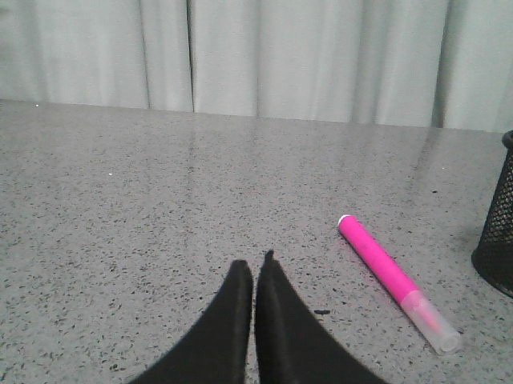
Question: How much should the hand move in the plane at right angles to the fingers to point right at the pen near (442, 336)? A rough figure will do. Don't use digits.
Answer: right: ten centimetres, down: eight centimetres

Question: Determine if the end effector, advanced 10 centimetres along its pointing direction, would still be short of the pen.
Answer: no

